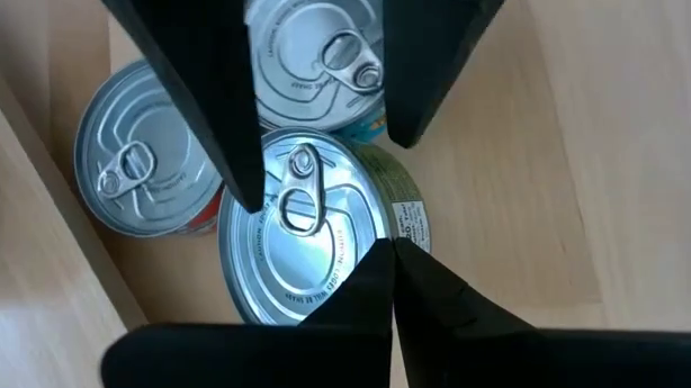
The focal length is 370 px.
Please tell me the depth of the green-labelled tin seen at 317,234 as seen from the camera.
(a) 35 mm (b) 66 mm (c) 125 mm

c

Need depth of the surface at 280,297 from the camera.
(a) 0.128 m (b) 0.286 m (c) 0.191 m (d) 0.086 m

a

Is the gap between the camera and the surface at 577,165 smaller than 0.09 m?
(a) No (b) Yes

a

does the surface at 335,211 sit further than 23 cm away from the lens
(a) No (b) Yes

a

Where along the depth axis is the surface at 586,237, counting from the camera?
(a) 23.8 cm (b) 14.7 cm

b

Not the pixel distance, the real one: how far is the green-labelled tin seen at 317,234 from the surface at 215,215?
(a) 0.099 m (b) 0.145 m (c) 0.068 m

c

